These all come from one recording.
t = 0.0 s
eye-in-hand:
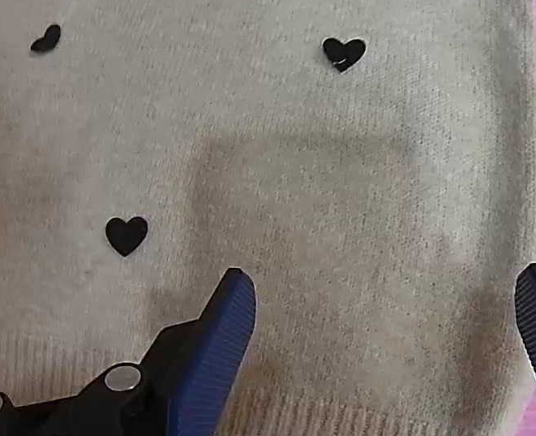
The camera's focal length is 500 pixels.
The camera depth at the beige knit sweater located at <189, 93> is 8.9 in.
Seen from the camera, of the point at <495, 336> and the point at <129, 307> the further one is the point at <129, 307>.
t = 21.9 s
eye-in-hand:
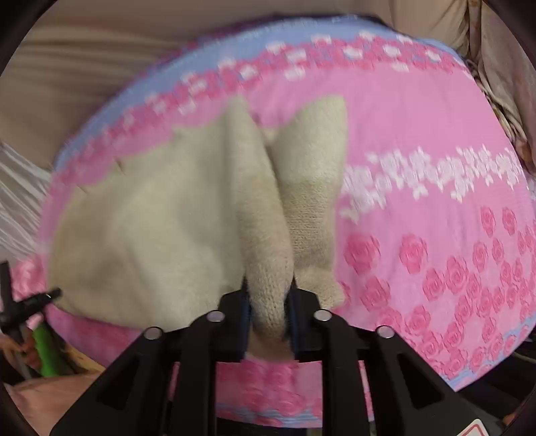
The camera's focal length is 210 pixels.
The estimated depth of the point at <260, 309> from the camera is 3.7 in.
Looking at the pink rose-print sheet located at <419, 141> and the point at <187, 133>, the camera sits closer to the pink rose-print sheet located at <419, 141>.
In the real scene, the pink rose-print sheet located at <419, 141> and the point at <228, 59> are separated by 15.1 in, point to point.
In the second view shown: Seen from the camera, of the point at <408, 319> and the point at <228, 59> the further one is the point at <228, 59>.
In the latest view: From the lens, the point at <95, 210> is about 10.5 in away.
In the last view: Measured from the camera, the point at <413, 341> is 5.7 in away.
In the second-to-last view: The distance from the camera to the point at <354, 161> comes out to 8.2 in.
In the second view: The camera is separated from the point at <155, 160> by 10.7 in.
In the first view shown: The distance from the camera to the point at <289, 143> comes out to 8.4 in.
